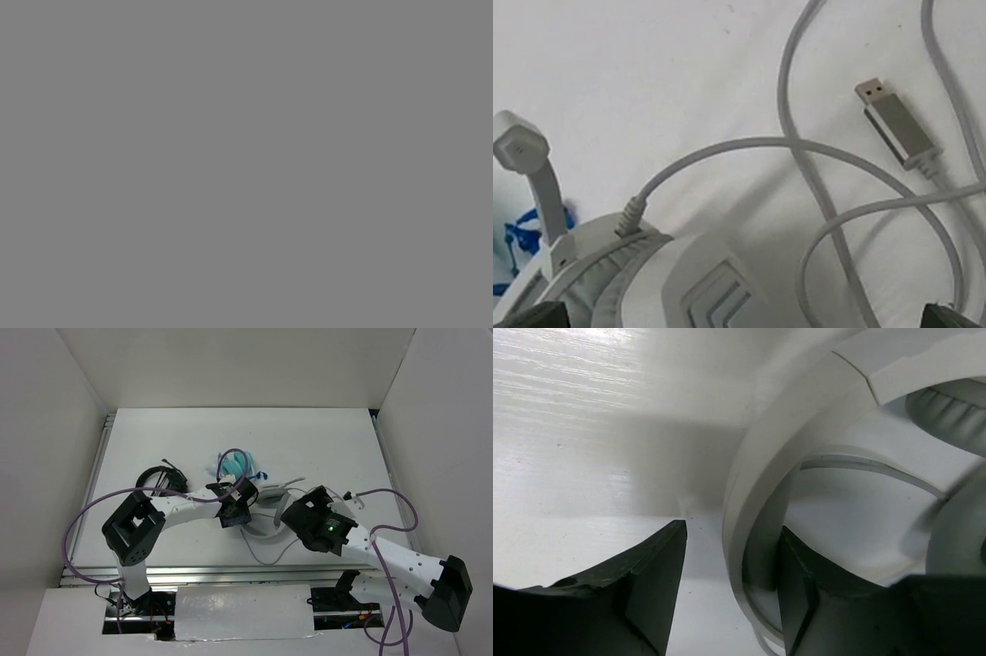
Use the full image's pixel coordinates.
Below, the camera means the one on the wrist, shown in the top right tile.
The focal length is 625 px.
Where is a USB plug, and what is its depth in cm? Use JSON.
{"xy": [898, 122], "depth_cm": 28.1}
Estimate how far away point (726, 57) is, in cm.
34.8
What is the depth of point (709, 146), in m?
0.346
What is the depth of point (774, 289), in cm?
31.4
